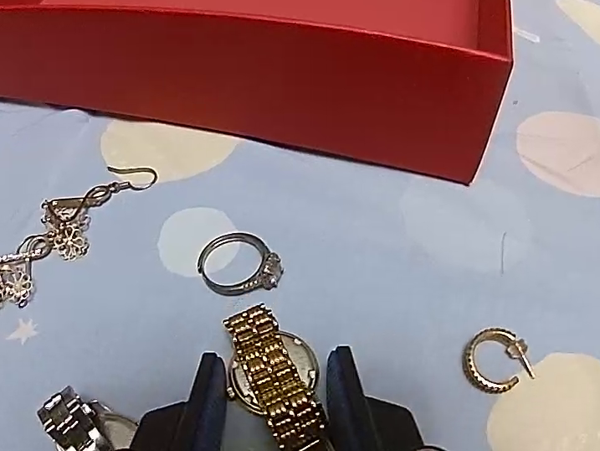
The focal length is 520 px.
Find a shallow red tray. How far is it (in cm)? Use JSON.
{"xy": [284, 42], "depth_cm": 13.7}
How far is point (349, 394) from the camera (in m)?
0.10
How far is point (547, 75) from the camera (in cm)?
19.5
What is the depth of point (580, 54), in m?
0.20
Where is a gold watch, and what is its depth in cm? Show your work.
Location: (298, 423)
Opposite edges: (268, 423), (315, 398)
Apparent size = √((315 - 268)² + (423 - 398)²) = 53 px
Physical size ≈ 1.3 cm
Distance = focal length · physical size / apparent size = 520 · 1.3 / 53 = 12.8 cm
